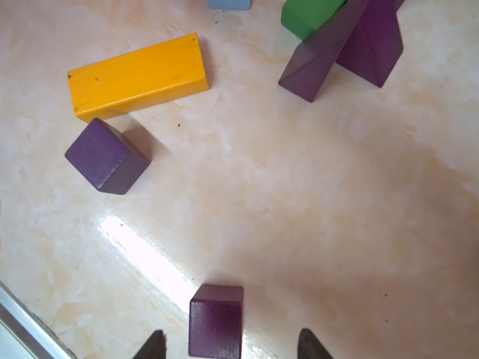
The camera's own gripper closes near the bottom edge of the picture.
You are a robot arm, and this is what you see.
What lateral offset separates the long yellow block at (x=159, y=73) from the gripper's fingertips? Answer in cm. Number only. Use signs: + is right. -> -4.6
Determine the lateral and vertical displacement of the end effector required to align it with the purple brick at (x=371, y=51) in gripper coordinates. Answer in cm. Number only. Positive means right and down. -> 8.1, -10.0
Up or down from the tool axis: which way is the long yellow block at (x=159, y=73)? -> up
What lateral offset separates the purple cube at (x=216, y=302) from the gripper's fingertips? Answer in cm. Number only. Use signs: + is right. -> -0.8
